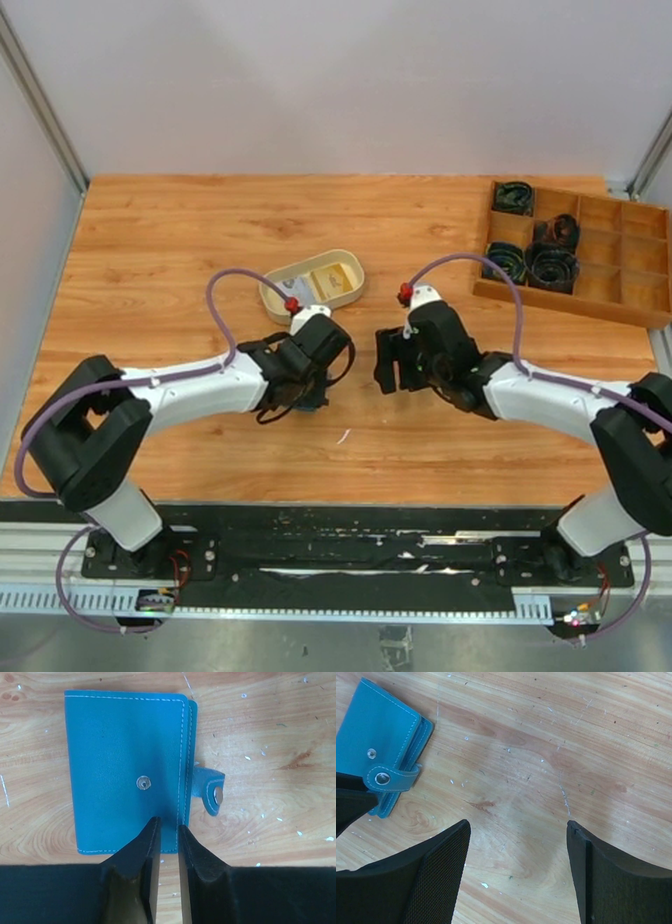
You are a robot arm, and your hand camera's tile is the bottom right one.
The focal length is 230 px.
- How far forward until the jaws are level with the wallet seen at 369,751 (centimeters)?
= 7.7
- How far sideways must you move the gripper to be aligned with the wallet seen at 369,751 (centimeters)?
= left by 13.3
